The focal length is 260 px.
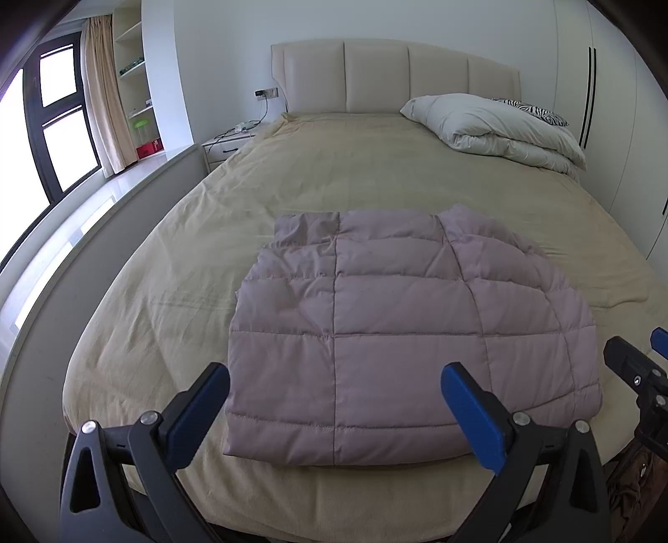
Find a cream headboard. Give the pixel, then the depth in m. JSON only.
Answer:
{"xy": [393, 75], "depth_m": 1.224}

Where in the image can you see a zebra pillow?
(530, 111)

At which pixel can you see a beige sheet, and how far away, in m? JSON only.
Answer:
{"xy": [342, 167], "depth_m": 0.659}

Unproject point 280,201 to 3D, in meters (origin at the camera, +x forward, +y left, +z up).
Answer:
(0.524, 0.115, 0.189)

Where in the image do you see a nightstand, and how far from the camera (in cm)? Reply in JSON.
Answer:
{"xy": [228, 146], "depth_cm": 148.1}

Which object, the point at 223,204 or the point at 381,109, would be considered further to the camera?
the point at 381,109

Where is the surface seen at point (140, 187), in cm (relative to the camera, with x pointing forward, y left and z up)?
(99.3, 102.2, 53.6)

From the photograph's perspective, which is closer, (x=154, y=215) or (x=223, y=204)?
(x=223, y=204)

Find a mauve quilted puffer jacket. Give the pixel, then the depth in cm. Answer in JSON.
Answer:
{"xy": [401, 326], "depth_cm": 20.7}

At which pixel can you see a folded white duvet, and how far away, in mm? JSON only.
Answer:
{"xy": [501, 125], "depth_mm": 701}

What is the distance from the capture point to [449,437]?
15.4 cm

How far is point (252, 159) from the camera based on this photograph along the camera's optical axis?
78.0 cm

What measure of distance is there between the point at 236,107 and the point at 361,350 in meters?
2.26

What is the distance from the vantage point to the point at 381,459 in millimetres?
159

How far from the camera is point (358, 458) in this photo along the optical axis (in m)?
0.16

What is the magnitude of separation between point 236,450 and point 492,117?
1.19 meters

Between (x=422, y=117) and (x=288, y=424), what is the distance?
1440 millimetres

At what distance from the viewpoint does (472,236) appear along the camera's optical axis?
0.28 meters

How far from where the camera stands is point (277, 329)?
21.0 centimetres

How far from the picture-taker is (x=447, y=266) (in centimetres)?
25.1

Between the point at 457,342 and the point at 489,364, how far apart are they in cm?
3.5

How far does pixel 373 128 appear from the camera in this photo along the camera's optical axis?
1.09 meters

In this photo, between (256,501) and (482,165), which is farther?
(482,165)
